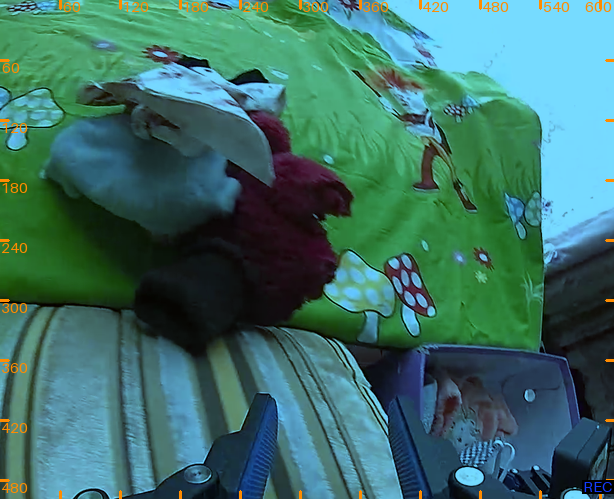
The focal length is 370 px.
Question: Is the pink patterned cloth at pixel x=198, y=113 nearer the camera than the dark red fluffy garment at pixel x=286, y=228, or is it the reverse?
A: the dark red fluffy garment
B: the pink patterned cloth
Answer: B: the pink patterned cloth

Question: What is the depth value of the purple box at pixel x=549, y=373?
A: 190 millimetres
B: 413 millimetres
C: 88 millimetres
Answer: B: 413 millimetres

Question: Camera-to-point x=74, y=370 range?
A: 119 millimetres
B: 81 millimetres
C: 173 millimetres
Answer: A: 119 millimetres

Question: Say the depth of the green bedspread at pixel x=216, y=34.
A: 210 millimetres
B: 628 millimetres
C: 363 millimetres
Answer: C: 363 millimetres

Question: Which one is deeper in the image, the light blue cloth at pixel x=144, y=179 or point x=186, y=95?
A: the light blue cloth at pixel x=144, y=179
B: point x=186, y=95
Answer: A: the light blue cloth at pixel x=144, y=179

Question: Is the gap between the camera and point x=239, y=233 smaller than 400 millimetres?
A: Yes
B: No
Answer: A: Yes

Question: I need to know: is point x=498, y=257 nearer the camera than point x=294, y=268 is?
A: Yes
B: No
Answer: B: No

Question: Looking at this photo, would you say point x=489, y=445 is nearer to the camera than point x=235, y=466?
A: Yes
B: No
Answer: B: No

